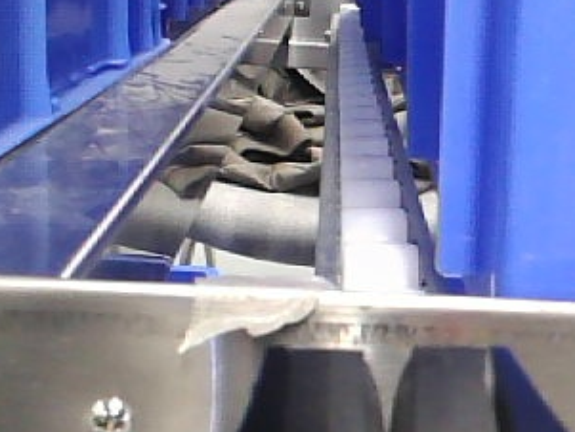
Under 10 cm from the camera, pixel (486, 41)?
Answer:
No
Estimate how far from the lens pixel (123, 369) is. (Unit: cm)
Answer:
20.7 cm from the camera.
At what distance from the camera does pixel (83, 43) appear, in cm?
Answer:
Looks like 44.5 cm.
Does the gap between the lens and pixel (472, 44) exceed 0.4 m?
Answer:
No
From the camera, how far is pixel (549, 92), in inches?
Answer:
It's 7.9 in away.
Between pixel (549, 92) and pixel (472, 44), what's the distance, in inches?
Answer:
1.0 in
